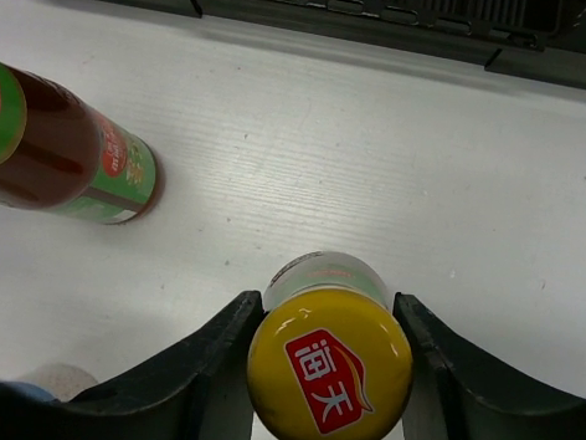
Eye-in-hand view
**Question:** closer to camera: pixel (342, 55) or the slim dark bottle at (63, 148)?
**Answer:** slim dark bottle at (63, 148)

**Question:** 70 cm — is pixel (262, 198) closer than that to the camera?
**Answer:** yep

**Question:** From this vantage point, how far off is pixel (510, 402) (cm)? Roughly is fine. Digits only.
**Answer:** 6

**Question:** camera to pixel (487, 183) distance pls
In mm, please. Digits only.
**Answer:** 279

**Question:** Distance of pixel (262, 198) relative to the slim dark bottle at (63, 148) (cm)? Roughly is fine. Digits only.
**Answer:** 12

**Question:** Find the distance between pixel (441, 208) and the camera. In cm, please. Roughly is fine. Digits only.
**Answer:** 28

